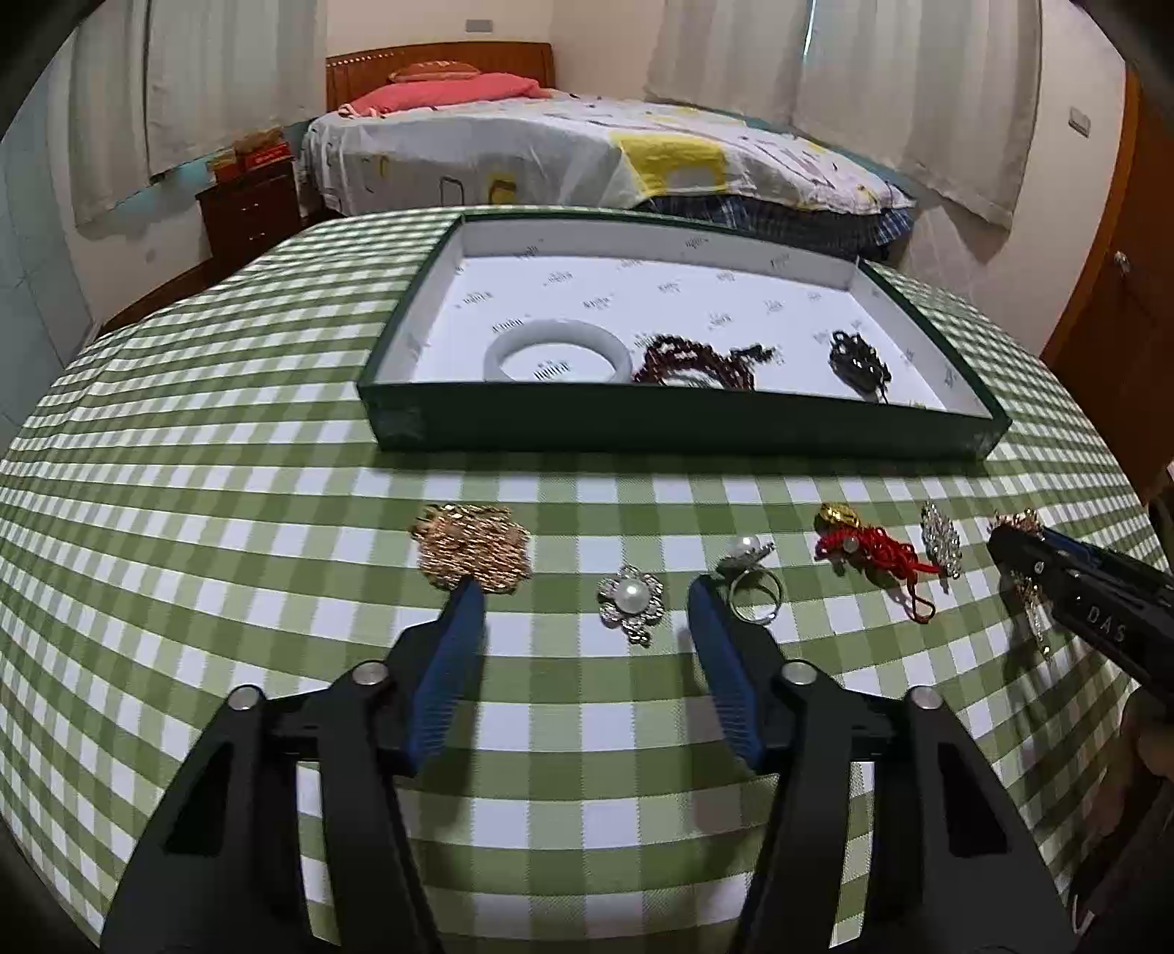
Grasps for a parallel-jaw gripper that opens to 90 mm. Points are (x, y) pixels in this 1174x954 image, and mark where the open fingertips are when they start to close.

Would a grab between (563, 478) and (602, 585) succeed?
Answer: No

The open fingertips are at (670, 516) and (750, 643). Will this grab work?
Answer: No

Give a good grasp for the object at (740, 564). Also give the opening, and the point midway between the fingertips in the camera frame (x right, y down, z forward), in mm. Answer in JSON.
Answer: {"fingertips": [[734, 526], [751, 600]], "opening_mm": 29, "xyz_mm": [53, 30, 146]}

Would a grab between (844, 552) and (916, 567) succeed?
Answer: No

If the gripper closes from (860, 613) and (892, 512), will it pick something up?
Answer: Yes

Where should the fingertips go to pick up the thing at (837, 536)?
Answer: [[872, 596], [889, 528]]

